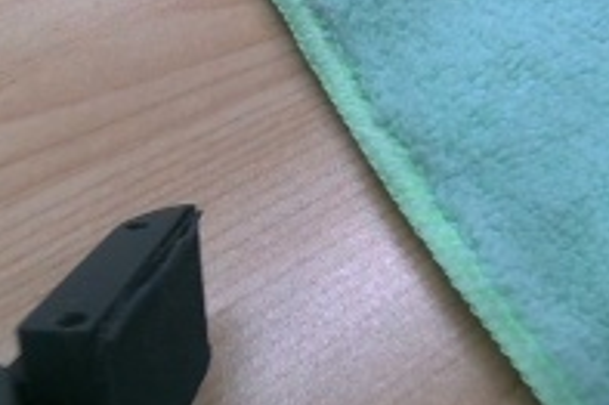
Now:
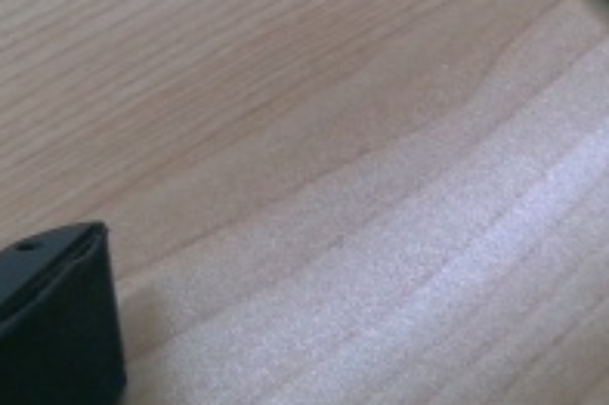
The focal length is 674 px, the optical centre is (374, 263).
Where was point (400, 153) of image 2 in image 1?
out of view
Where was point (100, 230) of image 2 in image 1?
on the gripper
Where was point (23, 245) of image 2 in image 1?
on the gripper
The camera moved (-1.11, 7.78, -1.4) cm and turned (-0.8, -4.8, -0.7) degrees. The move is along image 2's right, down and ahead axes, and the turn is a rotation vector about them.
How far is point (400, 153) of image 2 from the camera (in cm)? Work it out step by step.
In image 1: out of view, so can't triangulate
Depth ≈ 11.4 cm
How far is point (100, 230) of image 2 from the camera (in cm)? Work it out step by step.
In image 1: it moves with the camera, so can't triangulate
Depth ≈ 8.5 cm
